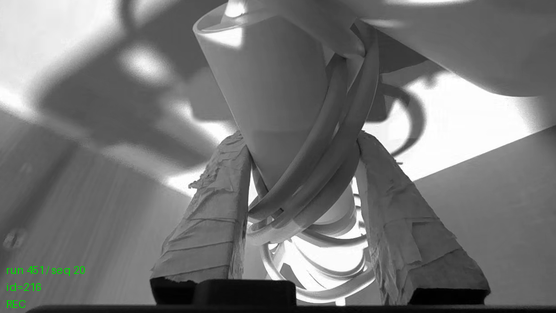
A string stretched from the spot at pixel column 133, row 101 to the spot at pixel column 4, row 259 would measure 0.10 meters.
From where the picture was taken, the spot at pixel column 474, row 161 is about 0.20 meters away.
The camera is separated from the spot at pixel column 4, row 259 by 0.15 meters.
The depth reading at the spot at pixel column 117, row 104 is 0.17 meters.
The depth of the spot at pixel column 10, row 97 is 0.16 meters.
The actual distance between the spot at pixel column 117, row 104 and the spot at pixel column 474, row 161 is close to 0.24 meters.
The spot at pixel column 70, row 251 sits 0.17 meters from the camera.
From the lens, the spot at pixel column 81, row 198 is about 0.18 meters away.
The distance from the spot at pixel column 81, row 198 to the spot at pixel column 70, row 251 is 0.03 meters.
